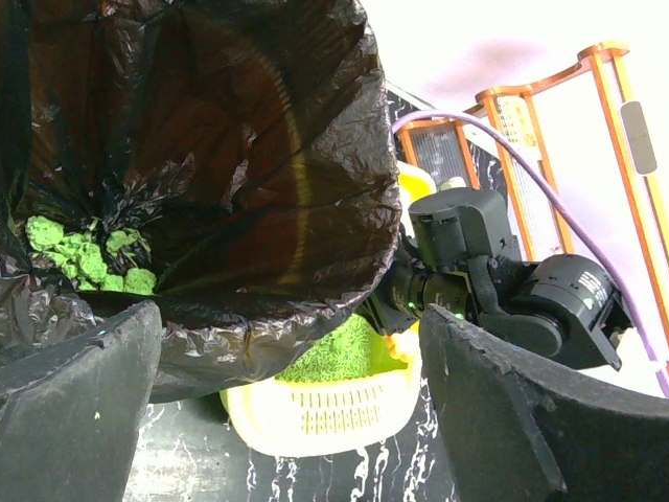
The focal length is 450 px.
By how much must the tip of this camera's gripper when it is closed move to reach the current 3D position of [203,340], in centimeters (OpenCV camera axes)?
(-4.5, 2.2, 5.4)

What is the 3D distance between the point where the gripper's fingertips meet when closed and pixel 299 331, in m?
0.097

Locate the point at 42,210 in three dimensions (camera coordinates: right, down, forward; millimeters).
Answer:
(-270, -37, 394)

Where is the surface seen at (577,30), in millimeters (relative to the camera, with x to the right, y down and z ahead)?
(364, -332, 711)

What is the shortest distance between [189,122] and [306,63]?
0.480 feet

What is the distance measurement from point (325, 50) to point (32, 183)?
0.264m

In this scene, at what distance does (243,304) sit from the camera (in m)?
0.256

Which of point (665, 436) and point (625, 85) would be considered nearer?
point (665, 436)

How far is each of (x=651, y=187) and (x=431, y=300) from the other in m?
0.486

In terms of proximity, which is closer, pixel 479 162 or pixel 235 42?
pixel 235 42

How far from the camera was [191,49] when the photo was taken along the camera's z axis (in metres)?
0.347

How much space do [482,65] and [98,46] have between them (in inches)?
25.83

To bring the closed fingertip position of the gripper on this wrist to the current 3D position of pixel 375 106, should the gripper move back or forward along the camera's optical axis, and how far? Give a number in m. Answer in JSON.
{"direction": "forward", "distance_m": 0.167}

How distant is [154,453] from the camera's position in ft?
1.499

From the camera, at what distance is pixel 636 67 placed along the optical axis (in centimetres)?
78.3

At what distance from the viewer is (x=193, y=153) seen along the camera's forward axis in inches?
18.08

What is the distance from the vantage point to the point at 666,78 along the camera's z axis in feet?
2.649

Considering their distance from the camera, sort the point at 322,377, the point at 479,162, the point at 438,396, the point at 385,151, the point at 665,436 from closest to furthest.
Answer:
the point at 665,436
the point at 438,396
the point at 385,151
the point at 322,377
the point at 479,162

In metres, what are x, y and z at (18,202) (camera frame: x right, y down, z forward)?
(-0.264, -0.041, 0.354)

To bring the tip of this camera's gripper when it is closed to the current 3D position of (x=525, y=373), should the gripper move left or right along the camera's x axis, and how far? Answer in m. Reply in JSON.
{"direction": "right", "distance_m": 0.052}

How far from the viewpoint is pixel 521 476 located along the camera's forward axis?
3.36 inches

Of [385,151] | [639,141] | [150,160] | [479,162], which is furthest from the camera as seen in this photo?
[479,162]

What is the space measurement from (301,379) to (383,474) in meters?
0.213

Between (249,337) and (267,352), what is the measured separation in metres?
0.017

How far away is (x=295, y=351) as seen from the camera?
248mm

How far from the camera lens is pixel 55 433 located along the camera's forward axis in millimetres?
79

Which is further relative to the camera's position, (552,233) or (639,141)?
(552,233)
